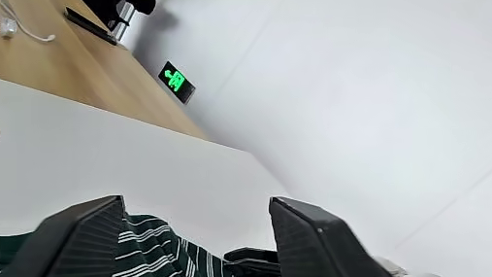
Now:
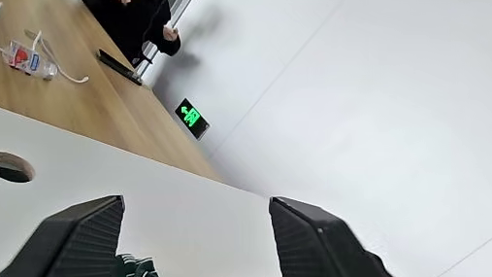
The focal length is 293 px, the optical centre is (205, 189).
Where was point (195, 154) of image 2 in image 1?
[182, 115]
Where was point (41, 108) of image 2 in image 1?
[2, 66]
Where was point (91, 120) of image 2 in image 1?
[62, 78]
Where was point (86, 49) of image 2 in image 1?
[51, 6]
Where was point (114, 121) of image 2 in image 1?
[89, 81]
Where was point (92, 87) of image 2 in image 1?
[60, 46]
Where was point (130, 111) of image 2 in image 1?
[105, 71]
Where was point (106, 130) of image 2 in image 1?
[79, 90]
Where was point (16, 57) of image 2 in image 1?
out of view
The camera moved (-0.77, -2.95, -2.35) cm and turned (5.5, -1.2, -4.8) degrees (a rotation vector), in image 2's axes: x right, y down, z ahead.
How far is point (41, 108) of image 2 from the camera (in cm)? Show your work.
Same point in image 1: (2, 66)
Lens distortion: small
With the camera's turn undone = (2, 66) rotated by (-5.5, 1.2, 4.8) degrees = (27, 84)
Parallax in y = 84 - 108 = -24 px
Pixels from centre = 84 - 189 = -105 px
Depth = (focal length * move down - pixels from centre * move ahead) / parallax = (293 * (-2.95) - (-105) * (-2.35)) / (-24) = (-864.35 - 246.75) / (-24) = -1111.1 / (-24) = 46.3 cm
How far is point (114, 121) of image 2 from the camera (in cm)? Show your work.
Same point in image 1: (89, 81)
Lens distortion: small
With the camera's turn undone = (89, 81) rotated by (-5.5, 1.2, 4.8) degrees = (107, 104)
Parallax in y = 104 - 121 = -17 px
Pixels from centre = 104 - 189 = -85 px
Depth = (focal length * move down - pixels from centre * move ahead) / parallax = (293 * (-2.95) - (-85) * (-2.35)) / (-17) = (-864.35 - 199.75) / (-17) = -1064.1 / (-17) = 62.6 cm
